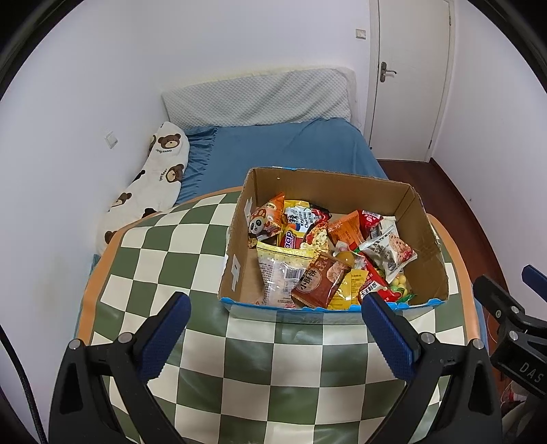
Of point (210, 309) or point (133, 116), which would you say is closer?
point (210, 309)

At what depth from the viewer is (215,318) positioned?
0.33m

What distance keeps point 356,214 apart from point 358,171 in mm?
755

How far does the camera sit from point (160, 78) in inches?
46.53

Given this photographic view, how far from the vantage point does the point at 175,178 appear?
1.14m

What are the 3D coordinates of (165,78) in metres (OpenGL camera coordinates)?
(-0.920, 1.267, -1.200)

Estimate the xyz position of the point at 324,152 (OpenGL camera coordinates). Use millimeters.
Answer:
(295, 486, -1201)

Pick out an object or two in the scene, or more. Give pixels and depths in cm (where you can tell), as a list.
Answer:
- green-and-white checked worktop (163,259): 38.9 cm
- open cardboard box (402,201): 39.6 cm
- clear packet (279,273)
- brown packet (317,281): 31.6 cm

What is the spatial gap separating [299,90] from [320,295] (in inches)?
62.67

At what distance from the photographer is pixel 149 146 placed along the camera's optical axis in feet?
4.11

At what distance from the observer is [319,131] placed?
137.0cm

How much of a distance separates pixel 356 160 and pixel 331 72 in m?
0.81

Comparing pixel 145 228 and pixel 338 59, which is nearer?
pixel 145 228

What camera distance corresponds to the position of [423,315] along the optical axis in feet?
1.02

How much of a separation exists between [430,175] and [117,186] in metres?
2.74

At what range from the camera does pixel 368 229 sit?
37.6 centimetres

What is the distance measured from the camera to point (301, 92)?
136.0 centimetres

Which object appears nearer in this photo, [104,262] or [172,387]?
[172,387]
